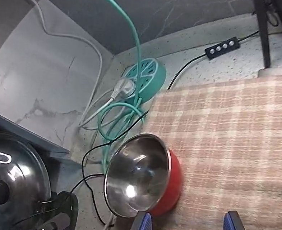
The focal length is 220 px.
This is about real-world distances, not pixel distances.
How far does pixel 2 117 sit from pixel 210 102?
0.408 m

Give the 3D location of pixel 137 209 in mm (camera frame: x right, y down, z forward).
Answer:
(-8, 121, 272)

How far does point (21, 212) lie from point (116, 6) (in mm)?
537

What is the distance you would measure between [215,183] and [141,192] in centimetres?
10.5

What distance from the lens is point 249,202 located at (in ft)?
0.672

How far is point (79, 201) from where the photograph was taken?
1.556 ft

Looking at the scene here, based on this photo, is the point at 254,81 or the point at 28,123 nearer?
the point at 254,81

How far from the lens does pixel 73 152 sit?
0.508 metres

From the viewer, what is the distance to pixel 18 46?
433 mm

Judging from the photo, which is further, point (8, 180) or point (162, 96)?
point (8, 180)

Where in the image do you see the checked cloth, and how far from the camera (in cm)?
(275, 162), 21.0 cm

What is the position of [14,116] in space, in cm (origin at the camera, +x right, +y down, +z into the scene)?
(-27.4, -1.1, 42.6)

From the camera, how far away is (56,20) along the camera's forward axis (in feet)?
1.637

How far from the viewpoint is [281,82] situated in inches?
10.17

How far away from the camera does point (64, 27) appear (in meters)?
0.516

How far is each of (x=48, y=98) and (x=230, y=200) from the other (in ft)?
1.421

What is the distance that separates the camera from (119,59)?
0.617 metres

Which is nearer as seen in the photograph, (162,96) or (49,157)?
(162,96)
